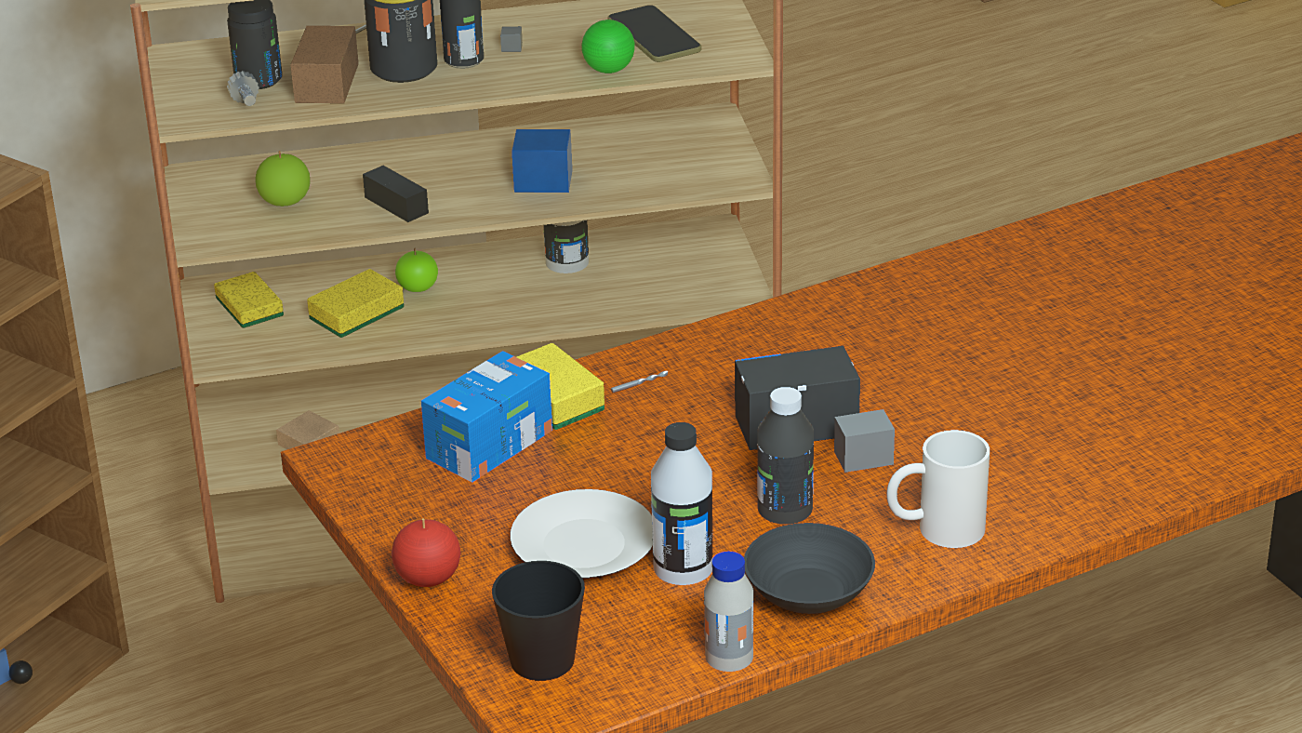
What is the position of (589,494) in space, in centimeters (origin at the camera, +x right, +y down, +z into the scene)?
(-6.3, 13.0, 268.3)

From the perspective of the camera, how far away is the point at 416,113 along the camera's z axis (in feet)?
11.109

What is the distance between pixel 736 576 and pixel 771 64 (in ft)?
3.938

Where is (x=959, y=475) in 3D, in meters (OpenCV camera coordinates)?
(0.300, 0.106, 2.573)

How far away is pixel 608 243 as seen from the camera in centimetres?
380.8

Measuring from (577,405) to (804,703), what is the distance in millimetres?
870

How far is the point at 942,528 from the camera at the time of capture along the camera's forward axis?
8.570 ft

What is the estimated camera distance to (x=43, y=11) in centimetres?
383.4

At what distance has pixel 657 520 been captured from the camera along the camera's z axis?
2.553 metres

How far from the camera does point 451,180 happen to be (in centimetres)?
359.8

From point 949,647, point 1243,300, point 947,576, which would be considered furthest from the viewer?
point 949,647

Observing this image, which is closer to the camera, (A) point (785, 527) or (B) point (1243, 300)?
(A) point (785, 527)

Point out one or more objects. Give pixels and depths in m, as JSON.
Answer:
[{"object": "cup", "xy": [539, 617], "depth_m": 2.409}]

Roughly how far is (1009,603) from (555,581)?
135.3cm

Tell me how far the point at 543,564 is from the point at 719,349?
1.738 ft

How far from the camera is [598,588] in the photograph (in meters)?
2.580

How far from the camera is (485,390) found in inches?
107.93

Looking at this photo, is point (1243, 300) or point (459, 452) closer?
point (459, 452)
